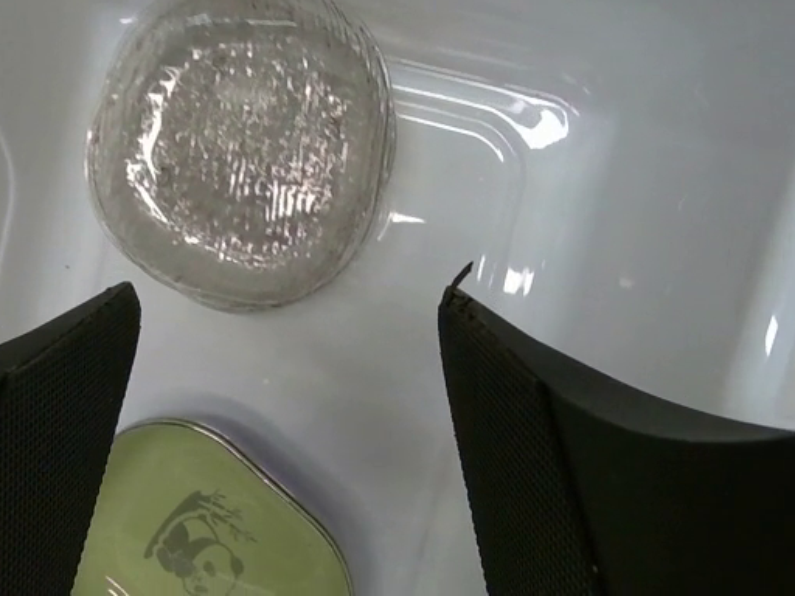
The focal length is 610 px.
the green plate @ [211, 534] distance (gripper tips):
21.2cm
